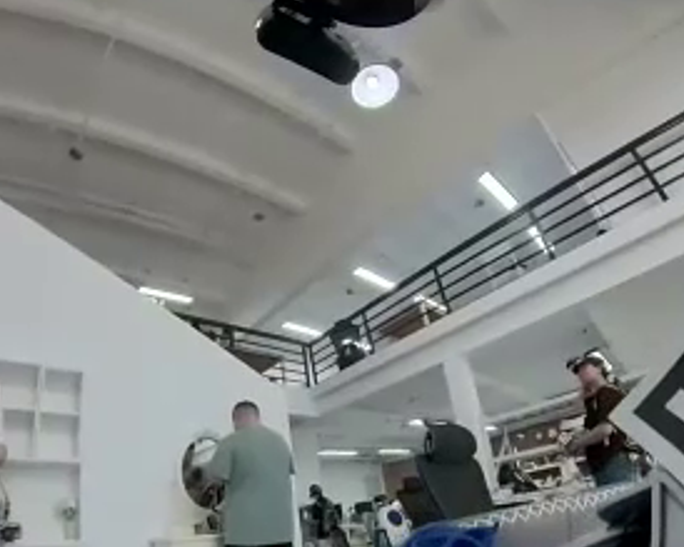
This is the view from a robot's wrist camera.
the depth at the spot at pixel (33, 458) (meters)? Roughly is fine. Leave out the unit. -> 1.62
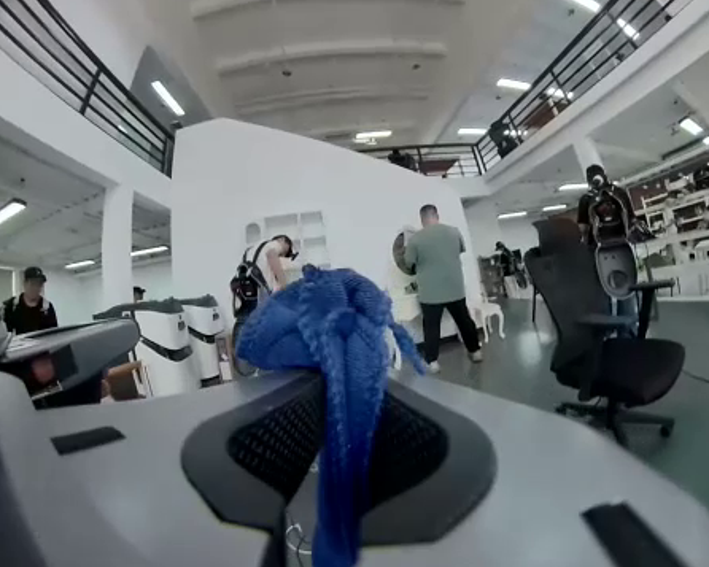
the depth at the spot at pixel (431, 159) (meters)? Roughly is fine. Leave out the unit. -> 4.74
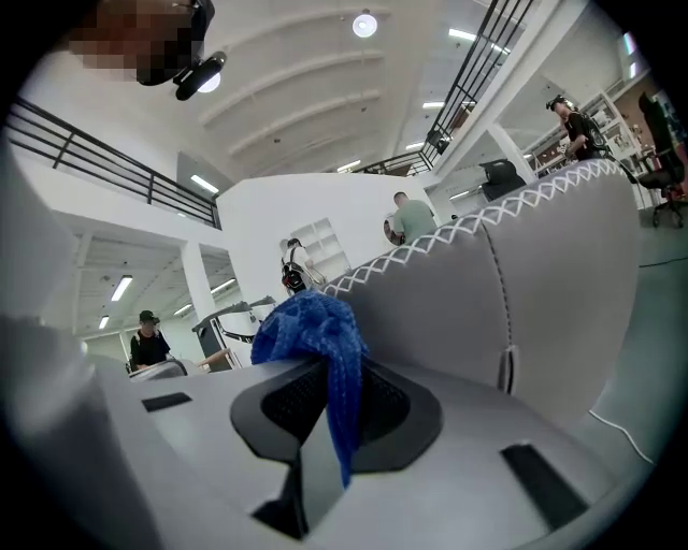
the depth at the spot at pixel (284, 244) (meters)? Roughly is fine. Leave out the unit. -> 2.74
